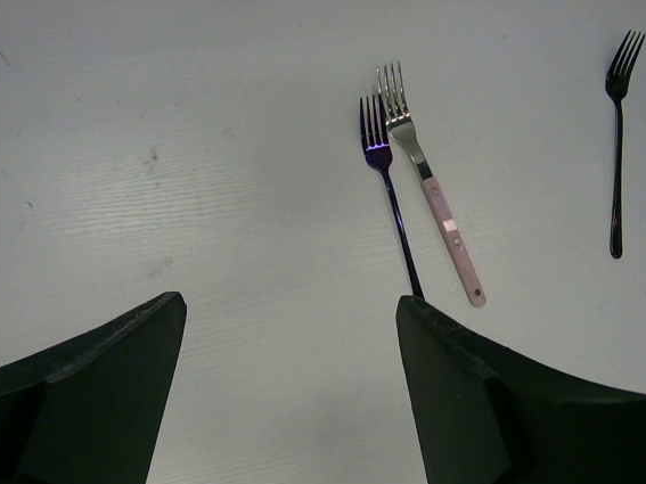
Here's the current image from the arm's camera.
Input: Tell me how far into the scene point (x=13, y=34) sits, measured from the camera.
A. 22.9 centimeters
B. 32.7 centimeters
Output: B. 32.7 centimeters
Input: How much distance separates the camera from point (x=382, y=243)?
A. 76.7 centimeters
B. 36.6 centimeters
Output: B. 36.6 centimeters
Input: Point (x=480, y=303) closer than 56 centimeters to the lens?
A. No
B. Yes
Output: B. Yes
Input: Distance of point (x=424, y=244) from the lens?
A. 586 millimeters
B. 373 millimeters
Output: B. 373 millimeters
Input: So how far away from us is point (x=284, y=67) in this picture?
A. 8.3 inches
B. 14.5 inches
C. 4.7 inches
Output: B. 14.5 inches
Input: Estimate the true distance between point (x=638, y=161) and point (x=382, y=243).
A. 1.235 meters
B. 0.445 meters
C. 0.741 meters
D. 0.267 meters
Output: D. 0.267 meters
